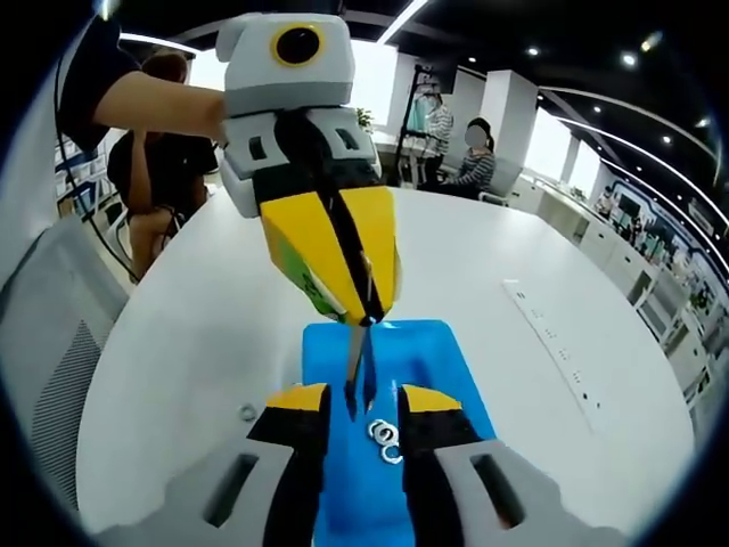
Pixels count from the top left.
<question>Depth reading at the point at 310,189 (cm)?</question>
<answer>Roughly 8 cm.</answer>
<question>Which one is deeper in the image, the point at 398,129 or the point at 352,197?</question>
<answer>The point at 398,129.</answer>
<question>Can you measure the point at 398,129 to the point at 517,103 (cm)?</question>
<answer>Roughly 222 cm.</answer>
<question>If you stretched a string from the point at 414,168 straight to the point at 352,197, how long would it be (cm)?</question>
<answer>Roughly 227 cm.</answer>
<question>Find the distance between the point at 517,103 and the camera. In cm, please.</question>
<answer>Roughly 254 cm.</answer>
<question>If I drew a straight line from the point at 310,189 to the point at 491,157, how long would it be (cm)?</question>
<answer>Roughly 210 cm.</answer>
